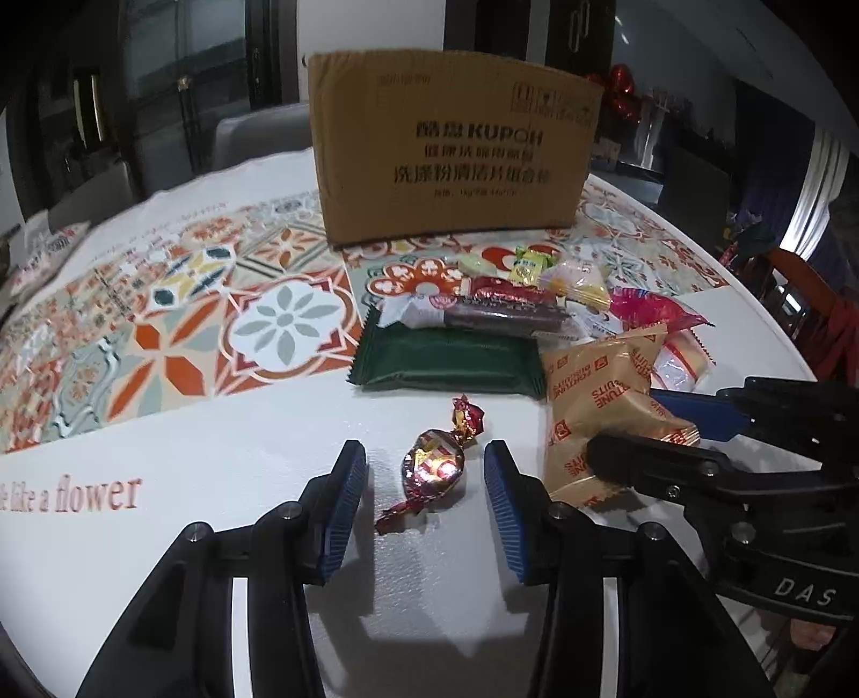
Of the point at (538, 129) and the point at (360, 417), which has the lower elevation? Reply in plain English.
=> It's the point at (360, 417).
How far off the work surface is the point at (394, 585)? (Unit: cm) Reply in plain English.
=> It's 0.0 centimetres up.
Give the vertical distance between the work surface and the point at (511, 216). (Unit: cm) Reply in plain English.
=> Its height is 1.6 centimetres.
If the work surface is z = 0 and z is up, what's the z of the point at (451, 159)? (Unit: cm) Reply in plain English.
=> It's 6.8 centimetres up.
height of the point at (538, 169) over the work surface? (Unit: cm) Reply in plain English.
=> It's 6.2 centimetres up.
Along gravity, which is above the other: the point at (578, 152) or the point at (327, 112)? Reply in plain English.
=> It's the point at (327, 112).
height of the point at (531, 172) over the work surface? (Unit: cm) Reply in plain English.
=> It's 5.8 centimetres up.
